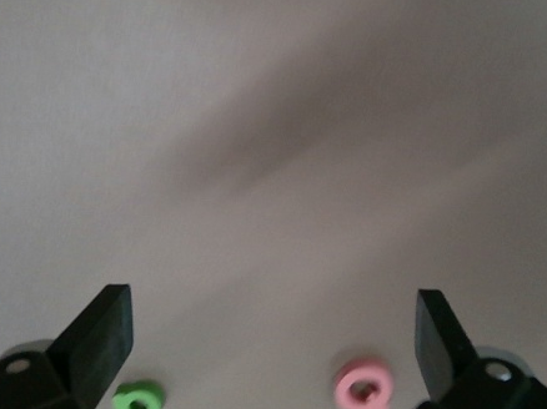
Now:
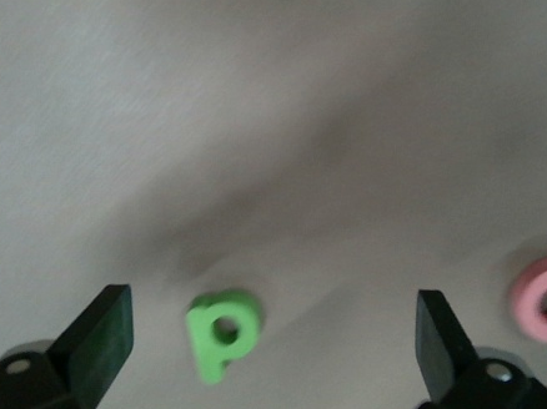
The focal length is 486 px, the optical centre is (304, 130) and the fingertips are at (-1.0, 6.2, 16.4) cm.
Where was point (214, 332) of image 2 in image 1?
out of view
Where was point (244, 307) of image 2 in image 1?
[151, 393]
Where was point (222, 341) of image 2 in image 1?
out of view
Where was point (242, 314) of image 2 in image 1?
[150, 398]
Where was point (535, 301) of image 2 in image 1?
[345, 389]
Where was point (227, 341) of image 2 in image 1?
out of view
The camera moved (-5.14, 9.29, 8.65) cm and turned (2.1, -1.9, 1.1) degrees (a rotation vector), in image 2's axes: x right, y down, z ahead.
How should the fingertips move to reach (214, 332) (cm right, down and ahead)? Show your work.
Same point in image 1: out of view, so can't triangulate
Depth ≈ 17.9 cm
Right of the camera = (x - centre x) · depth / focal length = (214 - 304) · 17.9 / 486 = -3.3 cm
Down from the camera = (y - centre y) · depth / focal length = (332 - 130) · 17.9 / 486 = 7.4 cm
From the fingertips = (right, down, depth) - fingertips = (-3.3, 7.4, 17.9) - (-1.0, 6.2, 16.4) = (-2.3, 1.2, 1.5) cm
Would the fingertips close on that exact spot? maybe
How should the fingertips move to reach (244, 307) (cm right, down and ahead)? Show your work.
Same point in image 1: (151, 393)
Lens distortion: small
With the camera's turn undone = (151, 393) rotated by (-2.1, 1.9, -1.1) degrees = (171, 417)
Disparity in y = 417 - 307 = 110 px
Pixels from centre = 417 - 130 = 287 px
Depth = (focal length · move down - pixels from centre · move ahead) / disparity = (486 · 9.29 - 287 · 8.65) / 110 = (4514.94 - 2482.55) / 110 = 2032.39 / 110 = 18.5 cm
Right of the camera = (x - centre x) · depth / focal length = (244 - 304) · 18.5 / 486 = -2.3 cm
Down from the camera = (y - centre y) · depth / focal length = (307 - 130) · 18.5 / 486 = 6.7 cm
From the fingertips = (right, down, depth) - fingertips = (-2.3, 6.7, 18.5) - (-1.0, 6.2, 16.4) = (-1.3, 0.5, 2.1) cm
Would the fingertips close on that exact spot? no
